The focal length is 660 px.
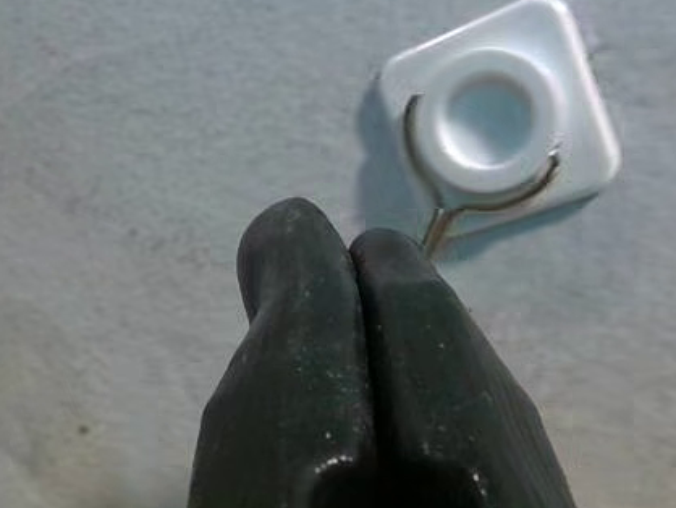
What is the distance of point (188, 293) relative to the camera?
197 mm

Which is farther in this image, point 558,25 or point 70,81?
point 70,81

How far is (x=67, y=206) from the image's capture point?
211 mm

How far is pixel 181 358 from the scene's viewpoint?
0.203 m

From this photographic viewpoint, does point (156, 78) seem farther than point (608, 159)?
Yes

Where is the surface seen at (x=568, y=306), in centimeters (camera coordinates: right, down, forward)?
(5.2, 1.2, 15.2)

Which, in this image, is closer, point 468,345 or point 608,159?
point 468,345

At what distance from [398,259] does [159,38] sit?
13.1 centimetres

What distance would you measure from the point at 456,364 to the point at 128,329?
0.165 meters

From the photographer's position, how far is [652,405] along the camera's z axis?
0.488 ft

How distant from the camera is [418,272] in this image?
81mm

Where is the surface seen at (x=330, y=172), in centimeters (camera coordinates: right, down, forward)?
(-0.2, -2.1, 16.9)

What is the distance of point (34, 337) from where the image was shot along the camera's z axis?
22.8cm

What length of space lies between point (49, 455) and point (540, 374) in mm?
176

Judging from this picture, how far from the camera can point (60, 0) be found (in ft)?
0.645

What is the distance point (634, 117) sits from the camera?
0.139 meters

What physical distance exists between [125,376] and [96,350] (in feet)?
0.046

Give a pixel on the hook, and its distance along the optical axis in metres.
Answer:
(500,118), 0.144 metres
